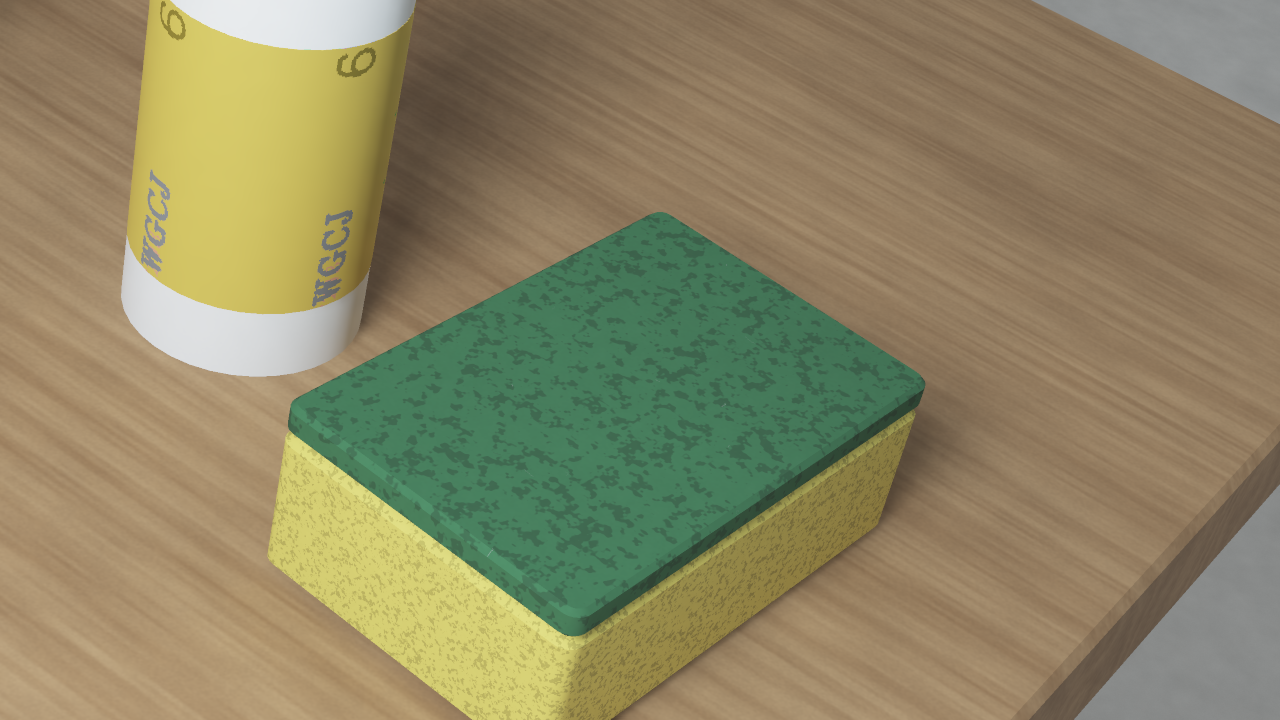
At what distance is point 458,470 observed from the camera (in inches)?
16.28

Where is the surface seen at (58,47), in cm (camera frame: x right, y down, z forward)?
(-12.8, -6.9, 55.6)

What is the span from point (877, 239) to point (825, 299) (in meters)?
0.030

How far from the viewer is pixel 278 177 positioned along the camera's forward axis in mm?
452

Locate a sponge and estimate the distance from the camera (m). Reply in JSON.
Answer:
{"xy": [589, 474], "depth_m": 0.419}

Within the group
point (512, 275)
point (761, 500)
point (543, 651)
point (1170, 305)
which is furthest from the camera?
point (1170, 305)

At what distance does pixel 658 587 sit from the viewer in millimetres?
412

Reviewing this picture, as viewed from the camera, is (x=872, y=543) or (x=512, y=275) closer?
(x=872, y=543)

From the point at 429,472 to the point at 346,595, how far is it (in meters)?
0.031

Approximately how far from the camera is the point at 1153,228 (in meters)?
0.590

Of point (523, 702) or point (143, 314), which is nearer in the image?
point (523, 702)

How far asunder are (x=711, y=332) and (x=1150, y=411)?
12.0 cm

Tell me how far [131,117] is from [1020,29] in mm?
239

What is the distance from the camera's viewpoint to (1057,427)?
520mm

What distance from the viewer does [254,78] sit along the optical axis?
0.440 m

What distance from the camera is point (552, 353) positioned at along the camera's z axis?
44.4 centimetres

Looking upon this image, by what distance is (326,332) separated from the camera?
1.582 feet

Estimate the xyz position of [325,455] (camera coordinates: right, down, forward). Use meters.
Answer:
(-0.052, 0.016, 0.417)
